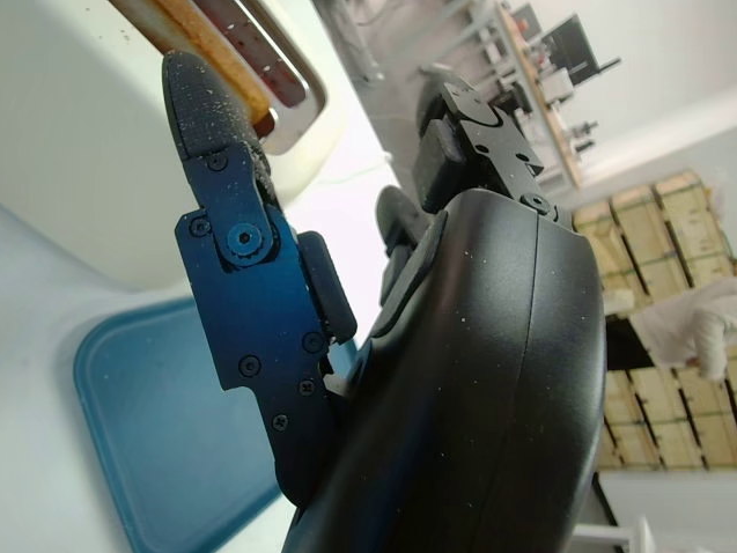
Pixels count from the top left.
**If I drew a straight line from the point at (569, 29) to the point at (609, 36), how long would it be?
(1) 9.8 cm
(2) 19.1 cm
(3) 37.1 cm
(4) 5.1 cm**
(3) 37.1 cm

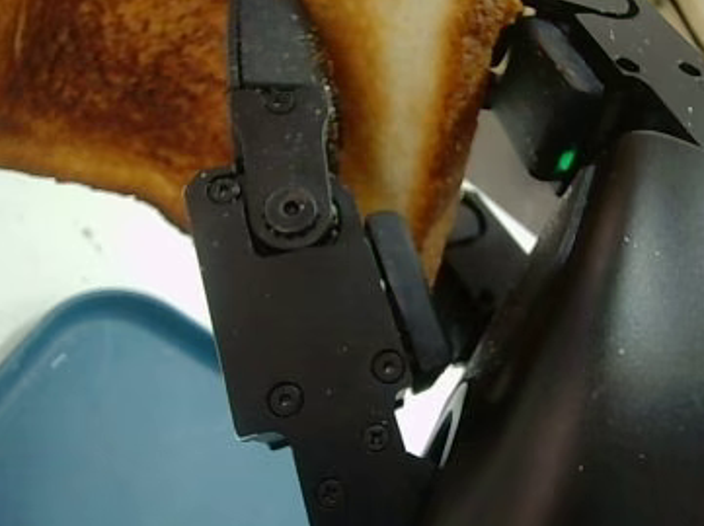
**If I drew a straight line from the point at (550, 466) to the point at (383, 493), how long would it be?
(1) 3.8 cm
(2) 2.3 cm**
(2) 2.3 cm

